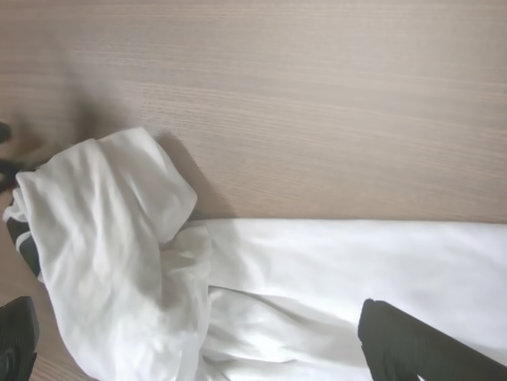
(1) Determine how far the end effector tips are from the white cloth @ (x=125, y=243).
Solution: 136 mm.
